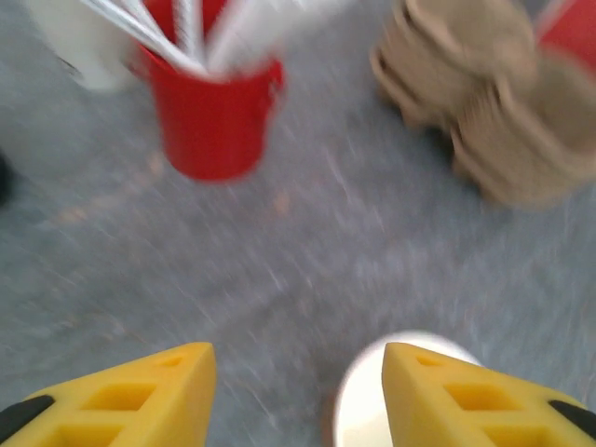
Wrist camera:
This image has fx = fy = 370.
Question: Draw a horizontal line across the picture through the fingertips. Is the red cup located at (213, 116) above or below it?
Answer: In the picture, the red cup located at (213, 116) is above the fingertips.

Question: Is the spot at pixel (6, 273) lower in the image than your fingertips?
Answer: No.

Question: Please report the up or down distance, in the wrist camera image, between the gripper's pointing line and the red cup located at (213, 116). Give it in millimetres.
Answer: Around 30 mm up, I think.

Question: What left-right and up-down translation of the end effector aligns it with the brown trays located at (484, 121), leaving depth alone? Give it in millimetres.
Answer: Adjust 146 mm right and 20 mm up.

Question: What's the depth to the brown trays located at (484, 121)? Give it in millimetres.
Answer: Roughly 287 mm from the viewpoint.

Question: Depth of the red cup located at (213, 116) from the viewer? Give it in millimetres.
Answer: Looks like 244 mm.

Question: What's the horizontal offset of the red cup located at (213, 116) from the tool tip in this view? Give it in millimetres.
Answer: Roughly 57 mm left for the red cup located at (213, 116).

